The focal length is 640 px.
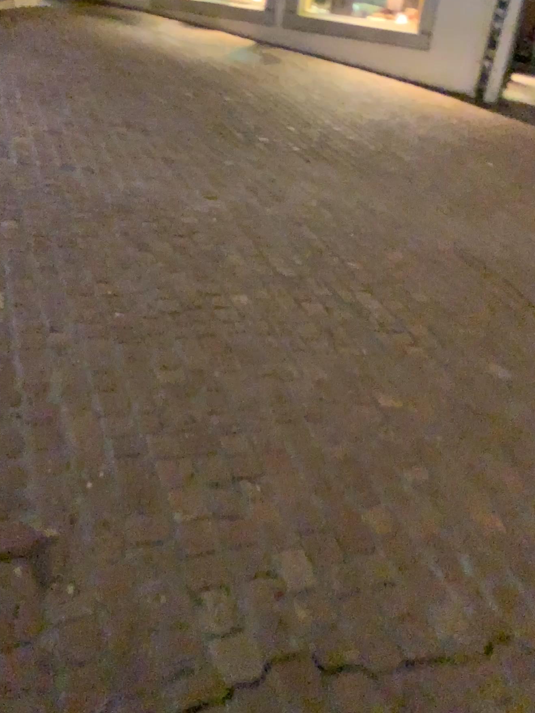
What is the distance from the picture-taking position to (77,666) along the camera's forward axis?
126 cm

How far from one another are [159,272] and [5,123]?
1968 millimetres

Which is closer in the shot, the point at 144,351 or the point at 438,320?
the point at 144,351

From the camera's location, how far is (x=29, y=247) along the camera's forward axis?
263 centimetres

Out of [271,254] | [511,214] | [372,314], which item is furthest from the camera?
[511,214]

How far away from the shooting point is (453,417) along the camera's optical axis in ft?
7.46

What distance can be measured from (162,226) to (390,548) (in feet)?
6.49

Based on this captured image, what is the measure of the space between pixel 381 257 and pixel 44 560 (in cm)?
244

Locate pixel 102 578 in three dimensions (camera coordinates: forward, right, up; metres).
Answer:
(1.43, -0.37, -0.50)

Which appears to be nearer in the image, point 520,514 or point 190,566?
point 190,566

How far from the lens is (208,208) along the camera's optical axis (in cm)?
341

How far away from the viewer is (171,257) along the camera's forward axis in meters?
2.84

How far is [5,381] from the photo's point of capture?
74.7 inches

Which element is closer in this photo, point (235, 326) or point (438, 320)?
point (235, 326)

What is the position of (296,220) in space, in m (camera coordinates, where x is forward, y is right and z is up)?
(3.54, 0.16, 0.76)

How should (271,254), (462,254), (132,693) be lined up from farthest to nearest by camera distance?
(462,254) → (271,254) → (132,693)

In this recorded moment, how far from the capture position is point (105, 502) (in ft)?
5.29

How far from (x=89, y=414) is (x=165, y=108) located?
3.74 meters

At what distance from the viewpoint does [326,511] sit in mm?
1766

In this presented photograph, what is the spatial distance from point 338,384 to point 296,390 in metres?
0.18

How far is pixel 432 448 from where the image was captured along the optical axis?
2.10 m

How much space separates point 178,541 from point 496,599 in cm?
82

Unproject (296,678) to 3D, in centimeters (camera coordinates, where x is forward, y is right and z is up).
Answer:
(133, 6, -67)
